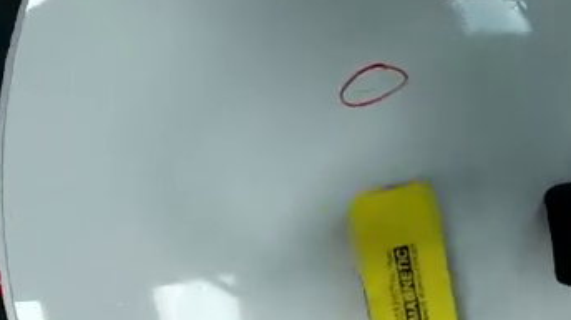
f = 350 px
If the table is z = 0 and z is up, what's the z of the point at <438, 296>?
Approx. 1 inch
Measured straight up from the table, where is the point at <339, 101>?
Approx. 0 inches
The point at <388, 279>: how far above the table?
Approx. 1 inch
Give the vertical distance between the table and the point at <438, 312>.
Approx. 1 inch
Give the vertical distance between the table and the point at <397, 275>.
Approx. 1 inch
